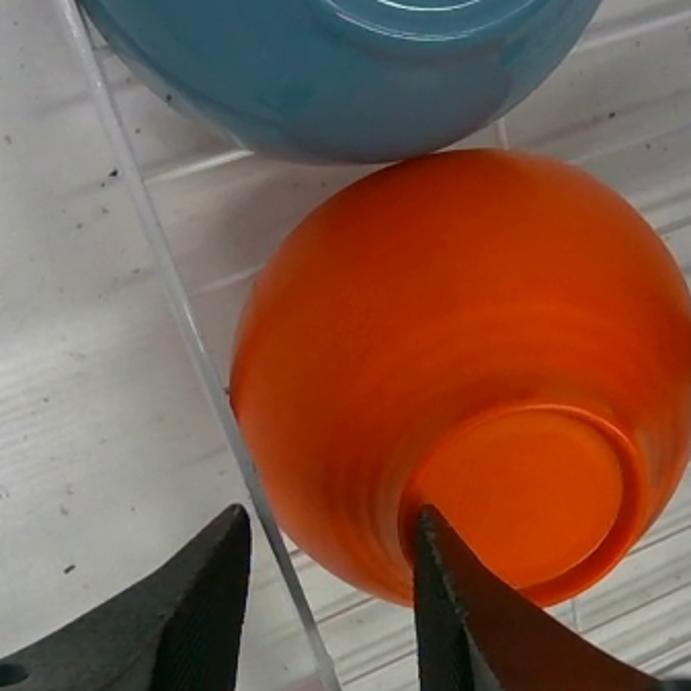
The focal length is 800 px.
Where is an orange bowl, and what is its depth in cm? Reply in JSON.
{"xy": [468, 337], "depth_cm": 14.4}
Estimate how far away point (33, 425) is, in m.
0.228
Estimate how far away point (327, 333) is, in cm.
15.5
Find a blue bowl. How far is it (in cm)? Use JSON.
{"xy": [327, 44], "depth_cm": 12.9}
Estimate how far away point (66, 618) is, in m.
0.256
